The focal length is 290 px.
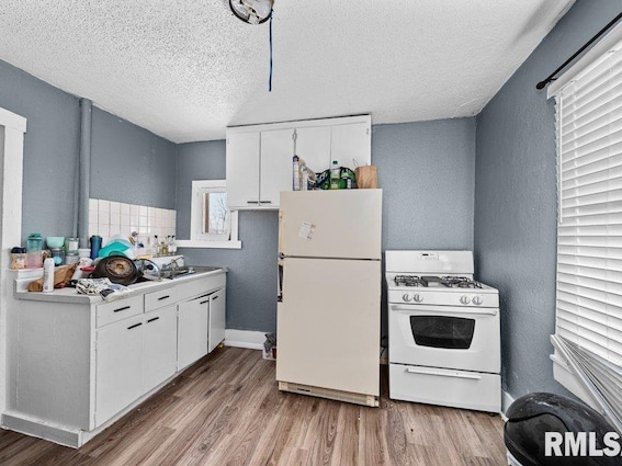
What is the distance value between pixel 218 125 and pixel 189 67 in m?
0.99

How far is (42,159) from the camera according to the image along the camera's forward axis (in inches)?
76.3

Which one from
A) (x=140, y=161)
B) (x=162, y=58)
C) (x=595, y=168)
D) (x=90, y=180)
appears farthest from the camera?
(x=140, y=161)

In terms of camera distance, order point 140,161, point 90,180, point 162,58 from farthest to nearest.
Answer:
point 140,161, point 90,180, point 162,58

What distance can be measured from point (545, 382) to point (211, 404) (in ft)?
7.01

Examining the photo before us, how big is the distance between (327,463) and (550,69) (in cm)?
248

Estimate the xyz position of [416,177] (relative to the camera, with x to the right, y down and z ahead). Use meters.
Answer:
(1.02, -0.55, 2.84)

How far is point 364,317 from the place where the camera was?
212 centimetres

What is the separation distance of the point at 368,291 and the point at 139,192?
2438mm

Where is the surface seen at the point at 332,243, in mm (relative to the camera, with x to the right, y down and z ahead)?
(160, 82, 2174)

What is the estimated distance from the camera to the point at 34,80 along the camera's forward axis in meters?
1.90

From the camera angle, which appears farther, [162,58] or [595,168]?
[162,58]

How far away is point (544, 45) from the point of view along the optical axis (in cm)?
166

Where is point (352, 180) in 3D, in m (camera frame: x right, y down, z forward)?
(0.35, -0.45, 2.43)

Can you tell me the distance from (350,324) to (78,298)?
177cm

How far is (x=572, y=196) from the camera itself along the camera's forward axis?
1404mm

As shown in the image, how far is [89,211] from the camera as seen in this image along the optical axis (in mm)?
2277

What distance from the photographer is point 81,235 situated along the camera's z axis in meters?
2.15

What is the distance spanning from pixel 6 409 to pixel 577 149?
356cm

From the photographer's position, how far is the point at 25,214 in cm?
184

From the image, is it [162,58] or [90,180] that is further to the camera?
[90,180]

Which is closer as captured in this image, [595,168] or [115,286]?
[595,168]

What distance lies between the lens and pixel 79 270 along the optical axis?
1942 mm
